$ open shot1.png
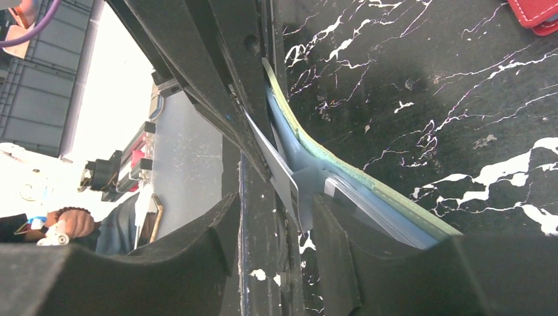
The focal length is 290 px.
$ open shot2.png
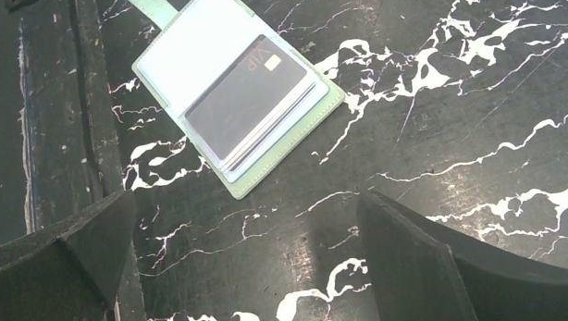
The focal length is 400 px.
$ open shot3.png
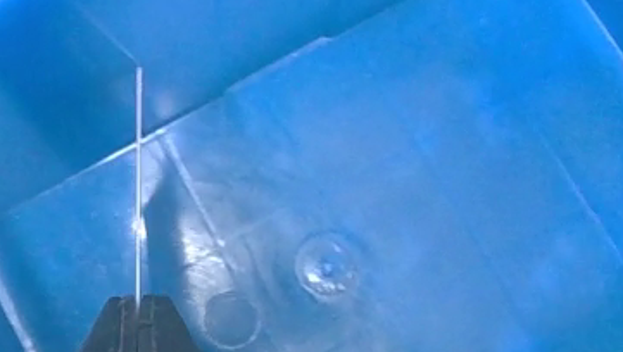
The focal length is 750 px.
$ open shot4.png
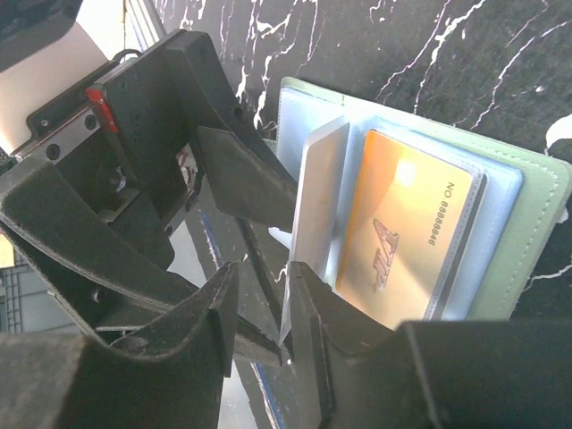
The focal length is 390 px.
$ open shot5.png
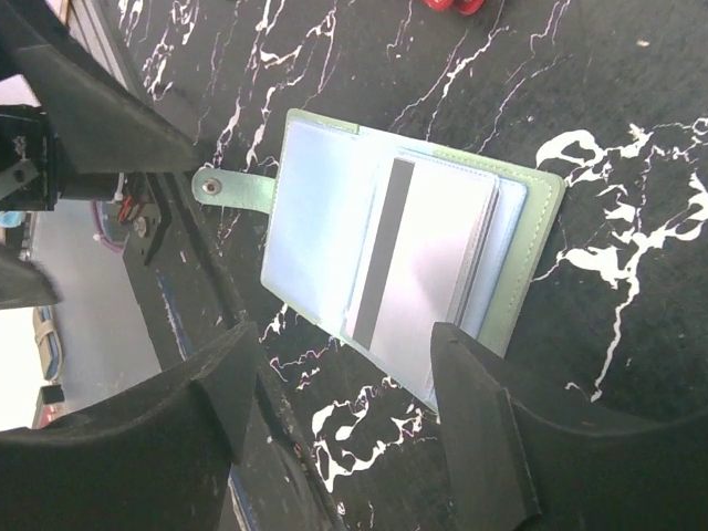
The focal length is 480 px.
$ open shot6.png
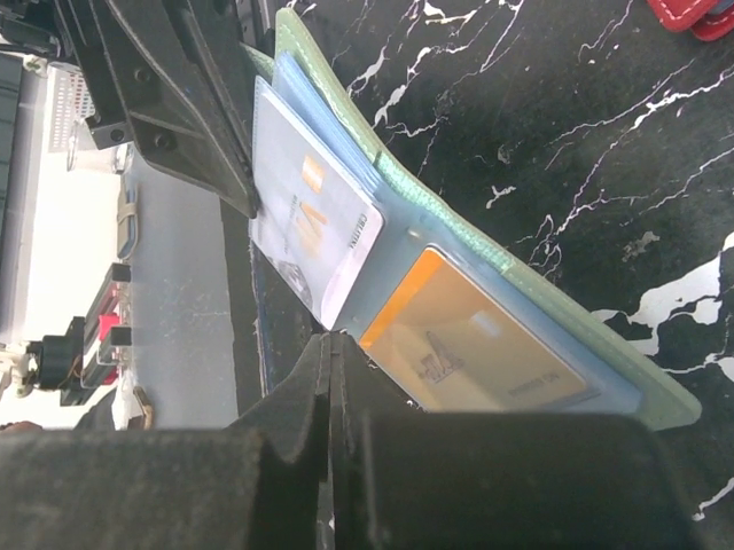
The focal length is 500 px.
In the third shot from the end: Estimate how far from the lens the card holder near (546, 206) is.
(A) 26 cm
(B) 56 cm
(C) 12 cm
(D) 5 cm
(C)

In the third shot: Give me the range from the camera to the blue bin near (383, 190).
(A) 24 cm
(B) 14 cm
(A)

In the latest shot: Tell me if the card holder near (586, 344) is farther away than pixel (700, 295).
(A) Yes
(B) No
(B)

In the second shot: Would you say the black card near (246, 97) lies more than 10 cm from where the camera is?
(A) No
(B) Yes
(B)

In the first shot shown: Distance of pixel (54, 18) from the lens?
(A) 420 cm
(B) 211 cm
(B)

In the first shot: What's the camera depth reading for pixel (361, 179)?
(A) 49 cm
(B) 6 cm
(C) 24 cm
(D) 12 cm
(D)

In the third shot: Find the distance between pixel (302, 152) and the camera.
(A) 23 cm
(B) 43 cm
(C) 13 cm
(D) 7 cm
(A)

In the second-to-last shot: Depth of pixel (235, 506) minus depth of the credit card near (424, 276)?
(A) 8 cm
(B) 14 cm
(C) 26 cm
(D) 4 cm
(B)

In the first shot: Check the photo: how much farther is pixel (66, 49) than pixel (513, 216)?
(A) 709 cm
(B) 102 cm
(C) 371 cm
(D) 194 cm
(D)

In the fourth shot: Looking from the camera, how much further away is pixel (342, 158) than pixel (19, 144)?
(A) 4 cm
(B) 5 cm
(A)

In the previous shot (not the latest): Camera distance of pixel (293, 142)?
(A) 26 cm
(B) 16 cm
(A)

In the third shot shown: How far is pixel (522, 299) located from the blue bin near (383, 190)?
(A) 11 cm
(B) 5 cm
(B)

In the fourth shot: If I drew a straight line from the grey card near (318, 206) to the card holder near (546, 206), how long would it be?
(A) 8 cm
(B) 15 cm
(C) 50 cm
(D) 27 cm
(A)

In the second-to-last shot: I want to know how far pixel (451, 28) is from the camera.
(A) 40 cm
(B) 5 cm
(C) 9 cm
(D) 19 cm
(D)

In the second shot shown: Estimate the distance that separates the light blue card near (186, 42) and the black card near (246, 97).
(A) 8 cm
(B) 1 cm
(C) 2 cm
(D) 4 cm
(A)

